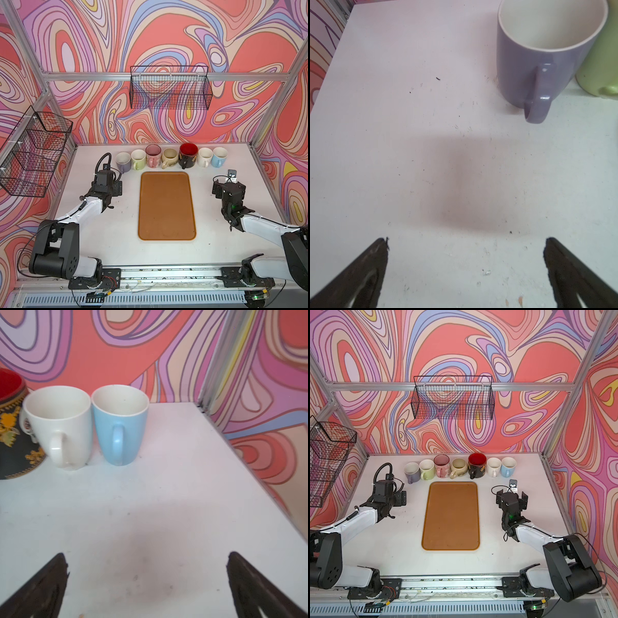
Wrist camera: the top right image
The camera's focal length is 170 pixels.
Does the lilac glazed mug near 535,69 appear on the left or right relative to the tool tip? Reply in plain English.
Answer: right
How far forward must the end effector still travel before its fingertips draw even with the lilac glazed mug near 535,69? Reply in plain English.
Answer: Around 100 mm forward.
